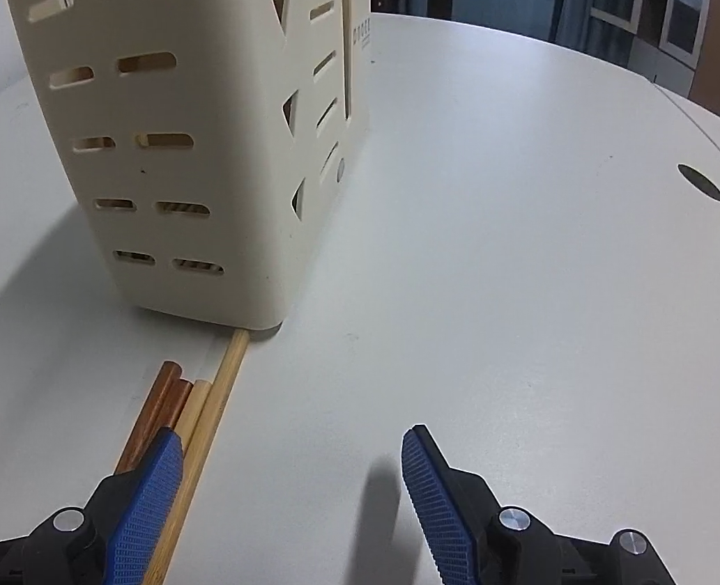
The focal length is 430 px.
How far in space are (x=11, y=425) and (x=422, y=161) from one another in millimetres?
243

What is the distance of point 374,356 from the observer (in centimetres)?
14.5

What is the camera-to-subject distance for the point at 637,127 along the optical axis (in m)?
0.363

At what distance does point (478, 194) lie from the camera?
222mm

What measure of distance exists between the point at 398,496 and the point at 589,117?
39.5 centimetres

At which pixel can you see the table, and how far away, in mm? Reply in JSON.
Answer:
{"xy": [509, 296], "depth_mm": 170}

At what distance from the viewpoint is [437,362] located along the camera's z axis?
145mm

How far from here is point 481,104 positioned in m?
0.326

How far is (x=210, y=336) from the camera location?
0.145m

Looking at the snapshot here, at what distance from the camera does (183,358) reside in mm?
138

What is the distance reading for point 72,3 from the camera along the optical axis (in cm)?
6.7

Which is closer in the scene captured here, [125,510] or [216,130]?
[125,510]

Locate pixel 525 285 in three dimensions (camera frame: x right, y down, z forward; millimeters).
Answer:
(71, -4, 175)

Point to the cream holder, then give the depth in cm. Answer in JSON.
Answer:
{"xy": [175, 108], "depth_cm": 8.7}

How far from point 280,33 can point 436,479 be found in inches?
4.49

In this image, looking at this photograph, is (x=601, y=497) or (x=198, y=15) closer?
(x=198, y=15)

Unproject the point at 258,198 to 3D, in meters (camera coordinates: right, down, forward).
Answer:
(-0.026, -0.025, 0.108)

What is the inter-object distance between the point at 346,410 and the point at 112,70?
0.117m

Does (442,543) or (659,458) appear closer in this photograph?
(442,543)
